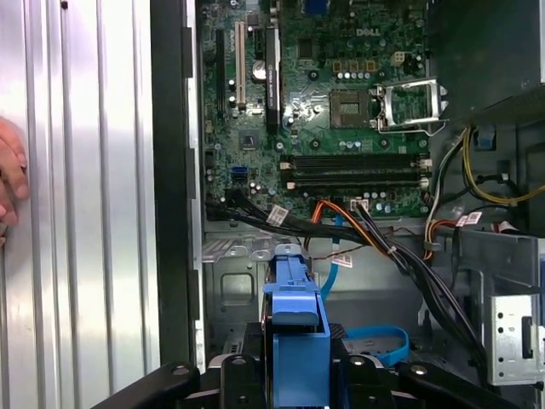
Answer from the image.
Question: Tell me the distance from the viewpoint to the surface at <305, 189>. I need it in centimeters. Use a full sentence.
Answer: Along the camera's viewing axis, the surface at <305, 189> is 36.1 cm out.

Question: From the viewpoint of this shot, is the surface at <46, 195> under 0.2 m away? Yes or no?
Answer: no

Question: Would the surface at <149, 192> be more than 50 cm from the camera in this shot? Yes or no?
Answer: no

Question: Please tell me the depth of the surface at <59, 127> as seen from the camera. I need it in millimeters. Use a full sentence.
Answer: The camera sees the surface at <59, 127> at a depth of 379 mm.

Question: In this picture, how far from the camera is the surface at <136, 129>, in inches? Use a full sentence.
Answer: From the lens, the surface at <136, 129> is about 15.0 in away.

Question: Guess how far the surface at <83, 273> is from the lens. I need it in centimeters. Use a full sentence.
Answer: The surface at <83, 273> appears at a camera distance of 38.0 cm.

